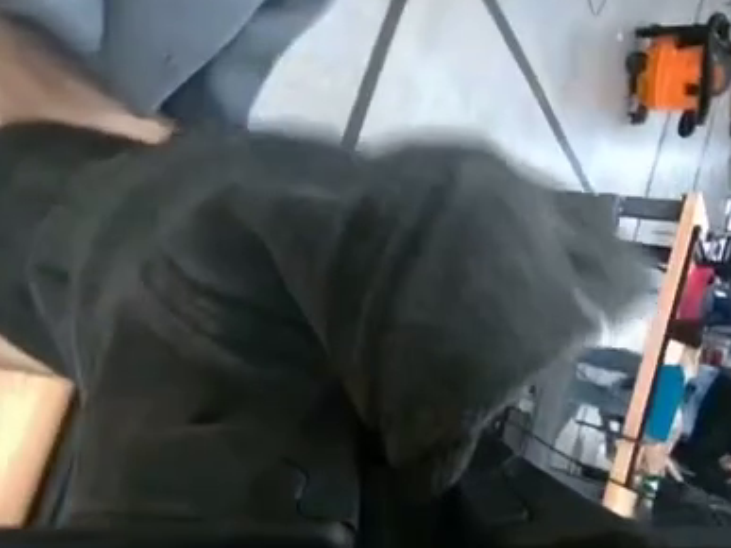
Q1. Depth of pixel <359, 439> from the viewer?
A1. The camera sees pixel <359, 439> at a depth of 81 mm.

Q2. Pixel <690, 471> is how far from the camera?
A2. The image puts pixel <690, 471> at a depth of 3273 mm.

Q3. For this image, determine the depth of pixel <367, 89>.
A3. The estimated depth of pixel <367, 89> from the camera is 2011 mm.

Q4. Report the depth difference of pixel <225, 76> with respect to pixel <257, 533>.
A4. Pixel <225, 76> sits deeper in the scene than pixel <257, 533>, by 276 mm.

